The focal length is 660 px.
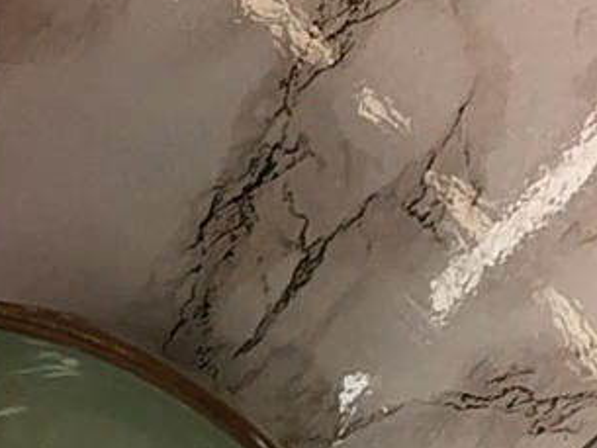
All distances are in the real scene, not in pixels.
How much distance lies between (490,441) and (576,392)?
2.5cm

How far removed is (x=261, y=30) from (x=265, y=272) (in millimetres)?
53

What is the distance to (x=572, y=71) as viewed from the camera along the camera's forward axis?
0.14m

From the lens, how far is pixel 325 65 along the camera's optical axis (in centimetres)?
13.7

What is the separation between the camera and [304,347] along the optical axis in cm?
14.8

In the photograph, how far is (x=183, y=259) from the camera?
0.478 feet

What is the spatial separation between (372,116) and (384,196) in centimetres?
1.7

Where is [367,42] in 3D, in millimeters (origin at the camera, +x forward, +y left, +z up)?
(136, -14, 39)

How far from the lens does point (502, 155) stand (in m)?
0.14

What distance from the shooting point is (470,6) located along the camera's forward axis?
0.13 meters

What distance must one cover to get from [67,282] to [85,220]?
1.6 centimetres

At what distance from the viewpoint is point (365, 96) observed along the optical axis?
13.8cm

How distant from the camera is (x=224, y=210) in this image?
14.3 centimetres

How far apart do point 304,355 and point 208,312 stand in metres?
0.02

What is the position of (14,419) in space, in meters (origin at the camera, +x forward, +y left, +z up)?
(0.143, 0.068, -0.045)

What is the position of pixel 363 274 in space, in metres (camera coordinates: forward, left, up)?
(0.145, -0.014, -0.011)

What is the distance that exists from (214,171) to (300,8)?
0.04 meters

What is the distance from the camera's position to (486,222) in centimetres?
14.2
